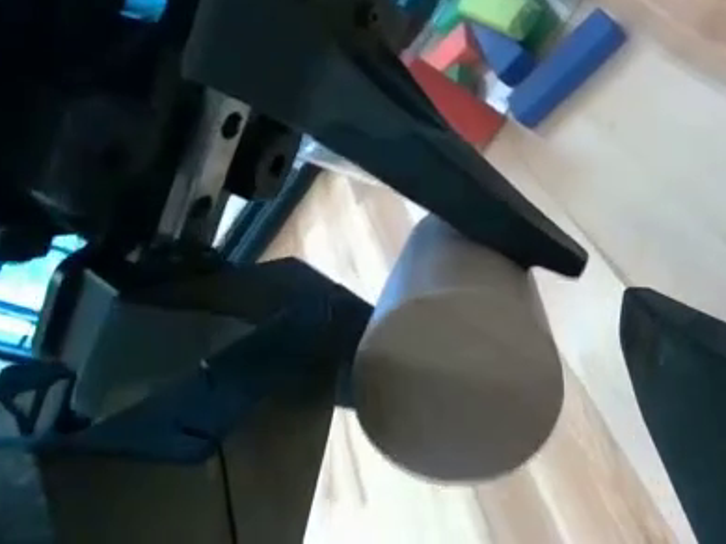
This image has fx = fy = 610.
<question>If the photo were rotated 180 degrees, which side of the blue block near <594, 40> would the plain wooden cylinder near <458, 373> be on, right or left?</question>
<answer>right</answer>
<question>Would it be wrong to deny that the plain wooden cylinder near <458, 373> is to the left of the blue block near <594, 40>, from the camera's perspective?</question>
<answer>yes</answer>
